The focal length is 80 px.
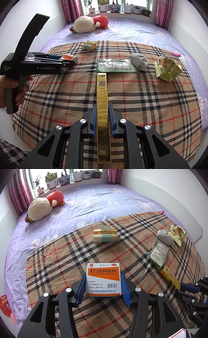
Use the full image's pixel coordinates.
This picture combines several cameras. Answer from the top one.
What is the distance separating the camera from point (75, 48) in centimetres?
25.0

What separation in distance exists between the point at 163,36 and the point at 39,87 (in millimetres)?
1547

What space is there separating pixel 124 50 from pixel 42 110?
270 millimetres

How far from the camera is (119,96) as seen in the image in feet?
0.458

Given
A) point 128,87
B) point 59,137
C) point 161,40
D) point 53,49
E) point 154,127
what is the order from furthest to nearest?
point 161,40, point 53,49, point 128,87, point 154,127, point 59,137

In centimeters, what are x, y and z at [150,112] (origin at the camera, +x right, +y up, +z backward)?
(8.1, -4.7, -11.8)

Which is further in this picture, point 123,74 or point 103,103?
point 123,74

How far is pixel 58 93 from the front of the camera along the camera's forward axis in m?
0.151

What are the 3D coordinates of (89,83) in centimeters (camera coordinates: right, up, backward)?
(-2.8, 0.4, -16.0)

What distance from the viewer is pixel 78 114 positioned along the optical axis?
12.6 centimetres

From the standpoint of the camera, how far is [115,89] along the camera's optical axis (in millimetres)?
148

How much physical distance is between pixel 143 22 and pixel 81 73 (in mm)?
1720

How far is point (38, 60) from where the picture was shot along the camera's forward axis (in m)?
0.089

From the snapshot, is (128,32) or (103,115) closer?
(103,115)

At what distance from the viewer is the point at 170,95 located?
128mm

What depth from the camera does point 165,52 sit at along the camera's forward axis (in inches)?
8.75

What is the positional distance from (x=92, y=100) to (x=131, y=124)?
86 mm
